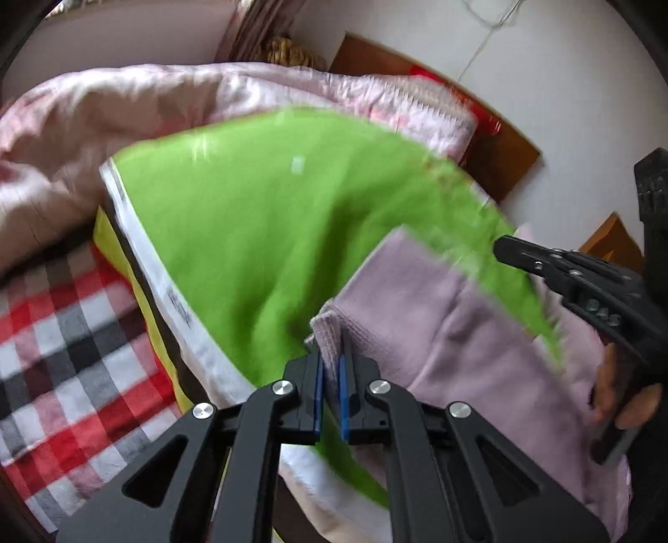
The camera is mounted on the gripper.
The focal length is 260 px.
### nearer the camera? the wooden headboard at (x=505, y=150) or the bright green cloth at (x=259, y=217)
The bright green cloth.

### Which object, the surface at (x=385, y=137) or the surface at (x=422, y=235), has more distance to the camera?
The surface at (x=385, y=137).

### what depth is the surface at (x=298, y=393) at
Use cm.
7.7 cm.

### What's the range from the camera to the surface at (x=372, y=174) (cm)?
20.7 cm.

